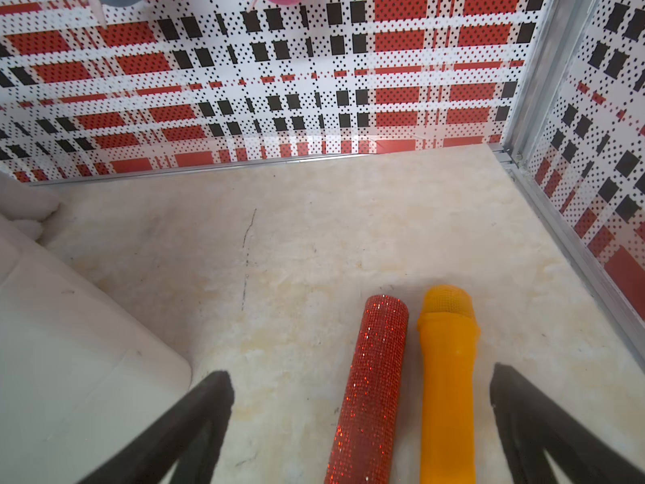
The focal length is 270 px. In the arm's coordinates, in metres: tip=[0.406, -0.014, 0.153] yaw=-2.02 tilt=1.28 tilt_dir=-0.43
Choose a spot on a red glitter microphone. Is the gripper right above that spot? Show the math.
Red glitter microphone: at (362, 449)
Going straight down, the gripper lands at: (369, 459)
Offset right in the picture ≈ -0.004 m
Offset up in the picture ≈ 0.005 m
Picture right, in the arm's axes = (cos(yaw), sin(yaw)) = (cos(-2.02), sin(-2.02)) = (-0.434, -0.901)
Picture up, in the arm's axes = (-sin(yaw), cos(yaw)) = (0.901, -0.434)
Move = offset right × picture right + offset up × picture up = -0.004 × (-0.434, -0.901) + 0.005 × (0.901, -0.434) = (0.006, 0.001) m
Goal = tip + move = (0.406, -0.014) + (0.006, 0.001) = (0.412, -0.013) m
Distance to move = √(0.006² + 0.001²) = 0.006 m
Lined up (within 0.02 m)? 0.006 < 0.02, so yes
